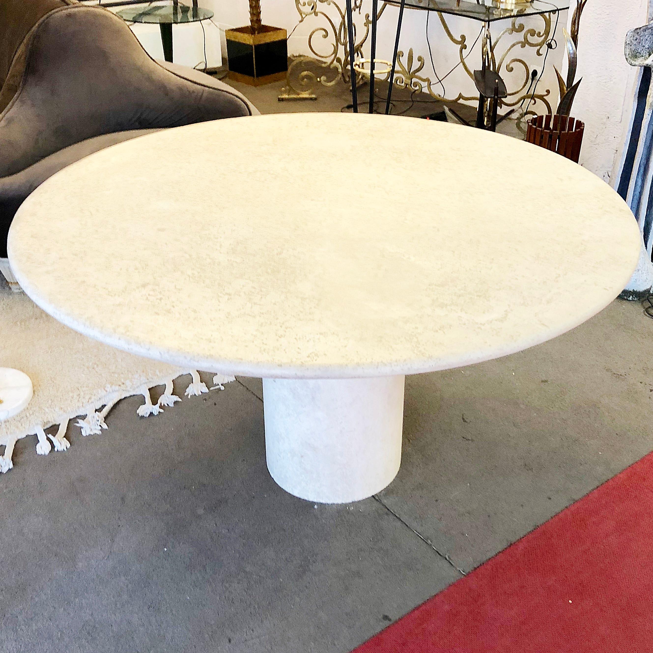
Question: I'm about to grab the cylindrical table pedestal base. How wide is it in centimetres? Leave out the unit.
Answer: 35

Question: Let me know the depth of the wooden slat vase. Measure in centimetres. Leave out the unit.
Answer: 369

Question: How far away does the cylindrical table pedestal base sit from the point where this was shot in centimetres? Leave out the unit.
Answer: 276

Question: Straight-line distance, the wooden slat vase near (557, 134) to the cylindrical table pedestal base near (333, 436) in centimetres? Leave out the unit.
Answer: 154

